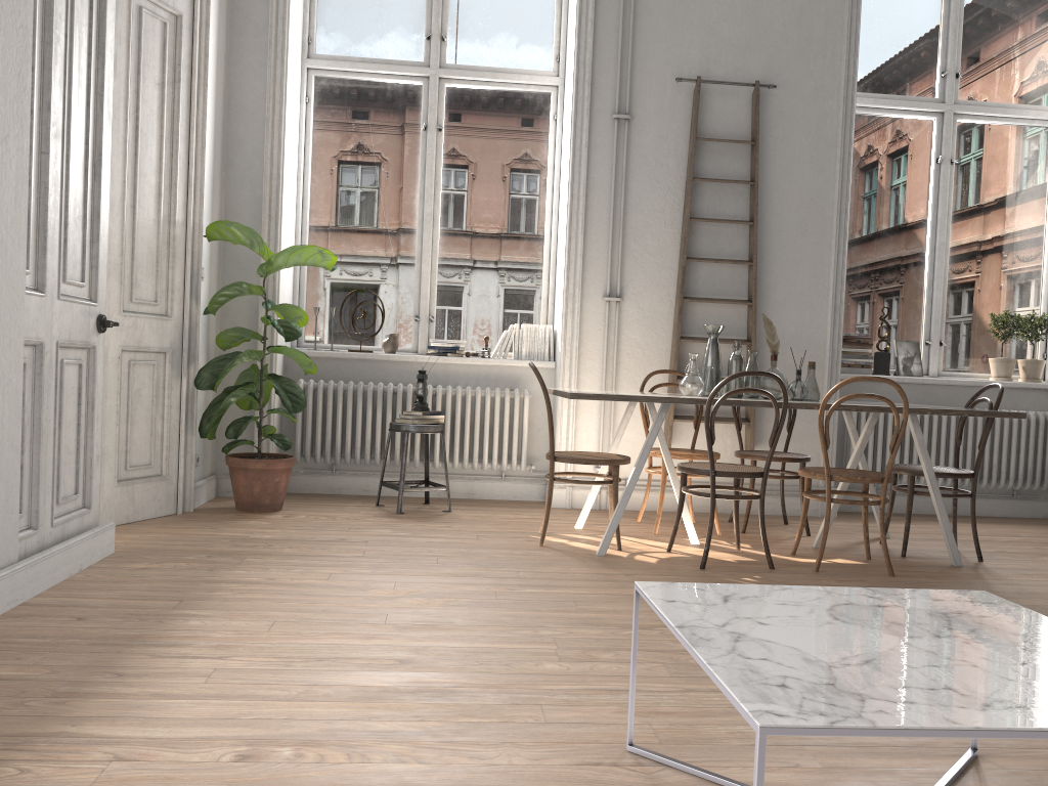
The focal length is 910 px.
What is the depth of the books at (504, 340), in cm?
615.2
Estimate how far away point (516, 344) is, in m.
6.168
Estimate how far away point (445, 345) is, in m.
6.084
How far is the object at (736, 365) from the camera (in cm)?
481.7
